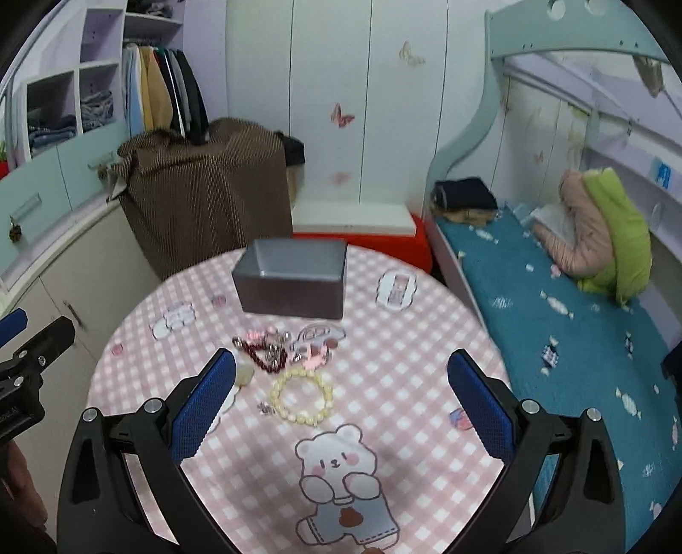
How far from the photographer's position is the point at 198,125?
1003mm

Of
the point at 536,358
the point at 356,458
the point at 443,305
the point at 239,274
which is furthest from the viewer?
the point at 536,358

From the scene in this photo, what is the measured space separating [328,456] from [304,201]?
1417 mm

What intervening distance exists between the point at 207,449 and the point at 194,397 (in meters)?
0.200

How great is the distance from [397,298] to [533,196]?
62.21 inches

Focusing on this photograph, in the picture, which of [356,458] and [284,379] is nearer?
[356,458]

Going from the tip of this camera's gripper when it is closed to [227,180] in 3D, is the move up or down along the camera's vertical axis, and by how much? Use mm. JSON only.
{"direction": "up", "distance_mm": 315}

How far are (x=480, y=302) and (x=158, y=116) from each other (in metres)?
1.430

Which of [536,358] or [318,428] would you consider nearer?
[318,428]

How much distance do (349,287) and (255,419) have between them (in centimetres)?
23.6

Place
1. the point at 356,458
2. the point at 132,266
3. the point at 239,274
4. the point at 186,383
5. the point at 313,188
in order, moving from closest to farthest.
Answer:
the point at 186,383
the point at 356,458
the point at 239,274
the point at 132,266
the point at 313,188

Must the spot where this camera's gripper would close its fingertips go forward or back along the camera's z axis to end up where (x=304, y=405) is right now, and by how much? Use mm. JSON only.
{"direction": "forward", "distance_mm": 119}

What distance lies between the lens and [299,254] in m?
0.392

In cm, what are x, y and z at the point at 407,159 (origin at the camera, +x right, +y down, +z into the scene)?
(36.4, -64.0, 129.3)

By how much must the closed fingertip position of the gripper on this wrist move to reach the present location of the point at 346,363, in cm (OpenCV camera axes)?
(0.6, 6.3, 16.3)

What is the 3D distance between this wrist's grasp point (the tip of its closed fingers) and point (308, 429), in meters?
0.153

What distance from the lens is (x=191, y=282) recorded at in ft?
1.324

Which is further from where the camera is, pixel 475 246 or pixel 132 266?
pixel 475 246

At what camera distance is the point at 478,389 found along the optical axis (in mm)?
77

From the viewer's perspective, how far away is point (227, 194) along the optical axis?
0.680m

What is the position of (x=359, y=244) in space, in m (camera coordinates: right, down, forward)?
(0.089, -0.157, 1.247)

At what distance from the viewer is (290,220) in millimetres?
1165

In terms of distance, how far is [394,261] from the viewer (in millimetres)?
450

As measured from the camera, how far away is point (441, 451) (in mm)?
201

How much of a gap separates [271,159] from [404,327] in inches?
33.07

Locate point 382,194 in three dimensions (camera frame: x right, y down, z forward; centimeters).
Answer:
(24.1, -47.2, 143.1)

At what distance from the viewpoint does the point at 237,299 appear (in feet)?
1.231
